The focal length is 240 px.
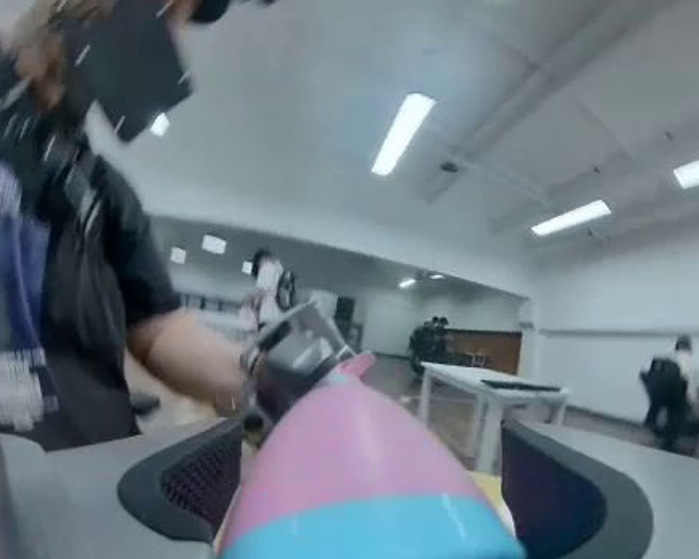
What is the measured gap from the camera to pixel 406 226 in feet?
16.241

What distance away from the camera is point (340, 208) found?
4732 mm

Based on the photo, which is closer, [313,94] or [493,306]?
[313,94]

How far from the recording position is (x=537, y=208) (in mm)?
4067

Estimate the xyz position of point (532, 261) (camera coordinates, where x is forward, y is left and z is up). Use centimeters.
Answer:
(548.1, -486.1, 56.9)

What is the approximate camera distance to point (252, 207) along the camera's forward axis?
14.621 feet

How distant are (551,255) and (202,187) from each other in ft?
26.621

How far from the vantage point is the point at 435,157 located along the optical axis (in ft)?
12.746

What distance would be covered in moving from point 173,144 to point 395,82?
4.328 metres

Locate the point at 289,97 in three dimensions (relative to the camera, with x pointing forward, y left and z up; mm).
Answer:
(3310, 964, 2830)

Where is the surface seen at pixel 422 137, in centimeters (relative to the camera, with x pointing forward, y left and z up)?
(361.1, -115.9, 235.0)

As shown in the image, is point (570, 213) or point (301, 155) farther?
point (301, 155)

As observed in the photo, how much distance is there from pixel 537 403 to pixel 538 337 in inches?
220.96

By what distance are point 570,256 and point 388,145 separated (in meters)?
5.046

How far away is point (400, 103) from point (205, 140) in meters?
3.690

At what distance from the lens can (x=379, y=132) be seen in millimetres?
3744

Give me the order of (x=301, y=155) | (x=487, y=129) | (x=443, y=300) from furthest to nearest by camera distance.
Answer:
1. (x=443, y=300)
2. (x=301, y=155)
3. (x=487, y=129)

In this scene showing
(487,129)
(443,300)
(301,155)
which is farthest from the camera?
(443,300)

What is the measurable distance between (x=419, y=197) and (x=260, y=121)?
11.256ft

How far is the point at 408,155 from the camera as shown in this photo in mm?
4020

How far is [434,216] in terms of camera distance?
16.528 feet

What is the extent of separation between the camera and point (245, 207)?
443.5 cm

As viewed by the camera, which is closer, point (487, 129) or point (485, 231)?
point (487, 129)
